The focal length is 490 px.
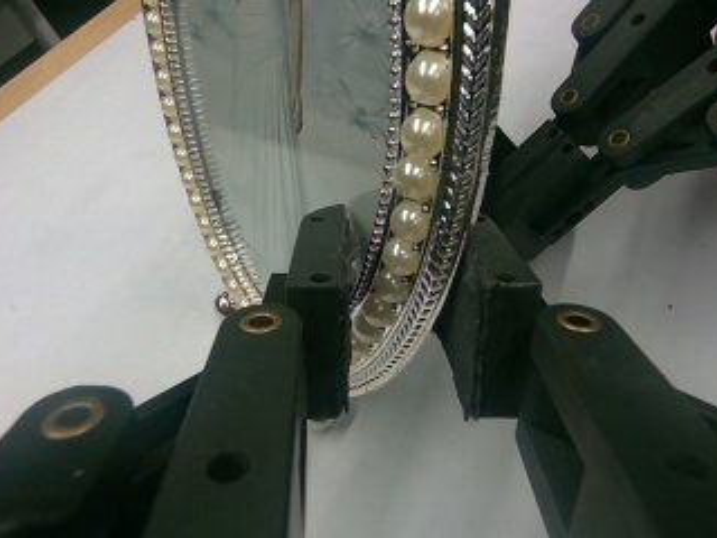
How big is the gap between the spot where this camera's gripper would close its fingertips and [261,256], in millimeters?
66

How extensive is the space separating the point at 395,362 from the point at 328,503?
0.066 meters

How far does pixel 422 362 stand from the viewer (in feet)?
0.528

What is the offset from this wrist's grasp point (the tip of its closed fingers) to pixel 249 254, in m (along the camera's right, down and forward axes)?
(-0.042, 0.000, 0.055)

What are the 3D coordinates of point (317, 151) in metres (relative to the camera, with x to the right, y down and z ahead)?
(-0.011, -0.032, 0.131)

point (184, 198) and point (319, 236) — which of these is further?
point (184, 198)

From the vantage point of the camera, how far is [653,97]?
0.115 meters

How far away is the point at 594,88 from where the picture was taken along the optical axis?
0.127 meters

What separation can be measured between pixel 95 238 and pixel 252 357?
0.200 metres

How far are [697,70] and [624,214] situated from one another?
3.04 inches

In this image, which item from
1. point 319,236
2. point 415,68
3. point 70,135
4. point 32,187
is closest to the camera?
point 415,68

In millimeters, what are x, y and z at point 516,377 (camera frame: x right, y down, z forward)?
(27, 18, 82)

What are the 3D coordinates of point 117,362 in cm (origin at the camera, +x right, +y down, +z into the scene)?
(-9.2, 3.6, 18.6)

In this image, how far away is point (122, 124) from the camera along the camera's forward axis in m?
0.292

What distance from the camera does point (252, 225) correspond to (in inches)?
6.20

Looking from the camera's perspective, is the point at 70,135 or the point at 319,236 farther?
the point at 70,135

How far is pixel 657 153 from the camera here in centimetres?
11.9

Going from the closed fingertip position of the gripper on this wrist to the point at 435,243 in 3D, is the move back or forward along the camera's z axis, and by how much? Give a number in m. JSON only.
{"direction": "back", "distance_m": 0.024}

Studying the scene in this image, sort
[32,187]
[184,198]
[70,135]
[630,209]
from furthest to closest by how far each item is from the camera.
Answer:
[70,135], [32,187], [184,198], [630,209]

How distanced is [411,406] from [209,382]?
3.93 inches

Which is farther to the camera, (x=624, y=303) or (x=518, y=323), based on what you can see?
(x=624, y=303)

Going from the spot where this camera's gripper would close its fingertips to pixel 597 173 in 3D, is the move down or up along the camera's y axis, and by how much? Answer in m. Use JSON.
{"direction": "up", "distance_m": 0.020}

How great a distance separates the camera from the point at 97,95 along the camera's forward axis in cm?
32.1

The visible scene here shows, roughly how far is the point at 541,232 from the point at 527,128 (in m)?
0.100

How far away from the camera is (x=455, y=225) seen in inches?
3.24

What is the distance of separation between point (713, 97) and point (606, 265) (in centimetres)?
7.2

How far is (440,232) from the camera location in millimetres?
83
